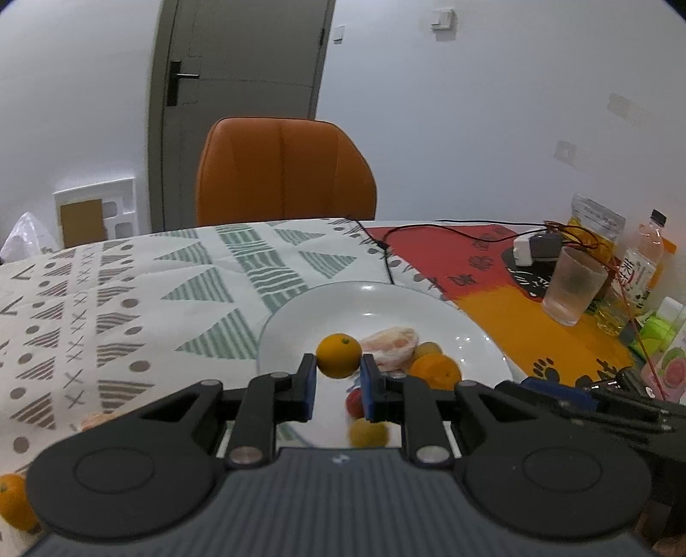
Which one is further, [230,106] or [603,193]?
[230,106]

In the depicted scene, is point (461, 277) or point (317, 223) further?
point (317, 223)

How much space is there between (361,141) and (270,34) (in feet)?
2.535

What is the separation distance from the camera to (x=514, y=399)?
0.264ft

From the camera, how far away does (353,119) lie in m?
1.318

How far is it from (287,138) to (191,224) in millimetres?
1061

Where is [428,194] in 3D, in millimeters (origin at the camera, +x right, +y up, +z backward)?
(304, 317, -1047)

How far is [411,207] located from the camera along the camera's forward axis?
1130 millimetres

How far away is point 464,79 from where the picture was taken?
788mm

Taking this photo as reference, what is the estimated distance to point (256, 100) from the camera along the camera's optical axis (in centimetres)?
138.2

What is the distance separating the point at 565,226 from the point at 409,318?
0.488 m

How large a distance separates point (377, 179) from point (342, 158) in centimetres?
51.0

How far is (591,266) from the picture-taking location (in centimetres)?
39.2

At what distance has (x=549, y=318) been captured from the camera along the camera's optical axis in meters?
0.407

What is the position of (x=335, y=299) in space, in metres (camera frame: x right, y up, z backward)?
(-0.004, -0.013, -0.298)

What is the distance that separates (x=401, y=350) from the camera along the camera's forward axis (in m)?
0.263

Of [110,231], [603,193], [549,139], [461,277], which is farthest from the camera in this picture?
[110,231]

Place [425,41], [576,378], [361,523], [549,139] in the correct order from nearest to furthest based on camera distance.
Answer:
[361,523] → [576,378] → [549,139] → [425,41]

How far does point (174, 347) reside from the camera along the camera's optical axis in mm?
246

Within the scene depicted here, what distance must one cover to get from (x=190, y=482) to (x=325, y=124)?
0.873 metres

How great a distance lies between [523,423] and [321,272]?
1.101 ft

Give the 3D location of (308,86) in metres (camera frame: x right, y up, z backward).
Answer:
(-0.175, 1.076, -1.470)

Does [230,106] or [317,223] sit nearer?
[317,223]
